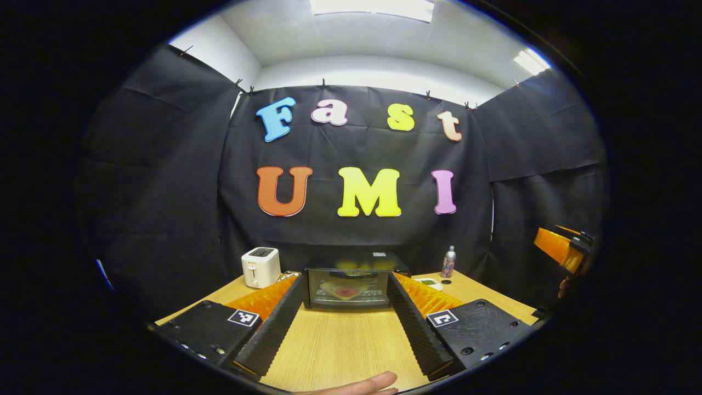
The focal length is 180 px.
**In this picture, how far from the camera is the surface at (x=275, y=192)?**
Looks like 86.7 cm.

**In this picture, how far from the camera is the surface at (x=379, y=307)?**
Looks like 45.8 cm.

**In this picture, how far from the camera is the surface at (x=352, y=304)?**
Looks like 46.8 cm.

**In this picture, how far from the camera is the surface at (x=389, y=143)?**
Looks like 93.2 cm.

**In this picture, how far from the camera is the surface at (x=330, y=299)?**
Looks like 47.7 cm.

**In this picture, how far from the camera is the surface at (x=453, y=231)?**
Looks like 86.5 cm.

